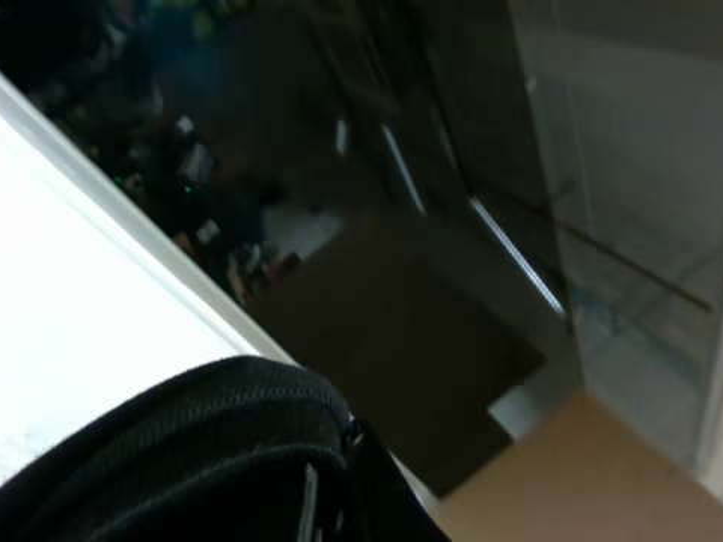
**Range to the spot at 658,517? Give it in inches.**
34.8in

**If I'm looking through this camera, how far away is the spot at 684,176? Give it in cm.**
114.5cm

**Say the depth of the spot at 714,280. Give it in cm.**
133.1cm

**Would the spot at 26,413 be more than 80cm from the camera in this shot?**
No

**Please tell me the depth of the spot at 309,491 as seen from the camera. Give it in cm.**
6.5cm

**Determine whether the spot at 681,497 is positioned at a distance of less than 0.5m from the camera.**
No

